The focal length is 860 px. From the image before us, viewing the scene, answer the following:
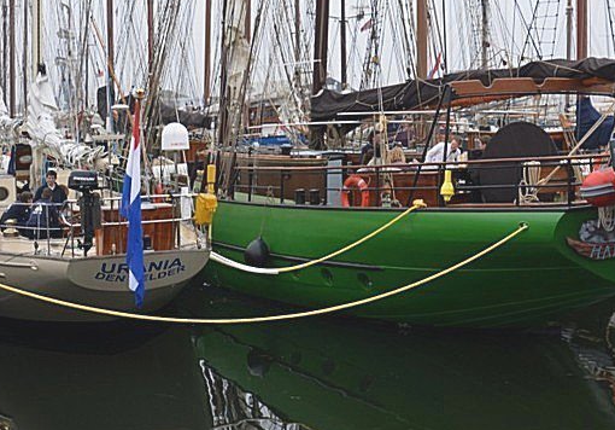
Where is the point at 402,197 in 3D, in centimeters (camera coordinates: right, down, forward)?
(143, -26, 1300)

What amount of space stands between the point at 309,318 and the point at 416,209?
3.61 metres

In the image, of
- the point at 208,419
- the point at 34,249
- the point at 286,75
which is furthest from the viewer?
the point at 286,75

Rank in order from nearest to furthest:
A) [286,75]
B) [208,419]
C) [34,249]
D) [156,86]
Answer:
[208,419] < [34,249] < [156,86] < [286,75]

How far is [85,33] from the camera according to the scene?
75.5ft

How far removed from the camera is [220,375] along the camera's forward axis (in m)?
11.9

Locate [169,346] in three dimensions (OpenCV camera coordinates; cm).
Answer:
(-207, 196, 1304)

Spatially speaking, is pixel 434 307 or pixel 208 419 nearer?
pixel 208 419

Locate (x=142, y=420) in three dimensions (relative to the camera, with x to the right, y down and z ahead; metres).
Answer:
(-1.87, 2.33, 9.92)

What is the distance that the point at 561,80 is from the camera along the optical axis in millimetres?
12370

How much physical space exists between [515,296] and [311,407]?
10.5ft

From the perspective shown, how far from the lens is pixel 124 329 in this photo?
12.8 metres

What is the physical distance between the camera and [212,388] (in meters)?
11.3

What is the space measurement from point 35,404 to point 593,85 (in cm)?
878

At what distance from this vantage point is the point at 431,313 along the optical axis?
12.5 meters

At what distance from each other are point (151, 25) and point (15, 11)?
25.4 ft

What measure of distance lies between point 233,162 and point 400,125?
4.81m

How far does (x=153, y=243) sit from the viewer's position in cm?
1178

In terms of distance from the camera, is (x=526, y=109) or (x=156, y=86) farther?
(x=526, y=109)

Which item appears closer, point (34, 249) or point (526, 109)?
point (34, 249)

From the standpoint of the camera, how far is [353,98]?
14.7m

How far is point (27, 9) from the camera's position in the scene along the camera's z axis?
2227 cm

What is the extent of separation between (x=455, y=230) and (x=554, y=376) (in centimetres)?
231
